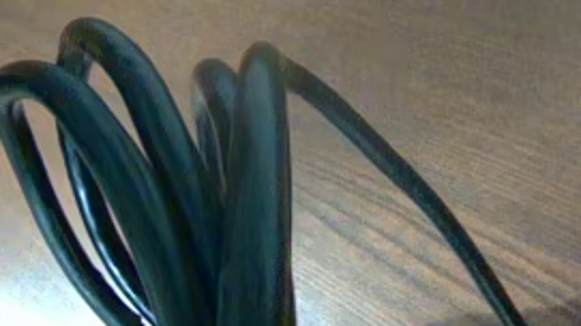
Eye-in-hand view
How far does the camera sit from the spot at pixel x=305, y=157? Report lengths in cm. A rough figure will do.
That's 35 cm.
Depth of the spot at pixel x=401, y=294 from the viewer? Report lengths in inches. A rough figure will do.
It's 12 in away.
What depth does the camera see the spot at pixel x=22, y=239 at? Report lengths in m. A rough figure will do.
Maybe 0.50 m.
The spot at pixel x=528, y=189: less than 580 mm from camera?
Yep
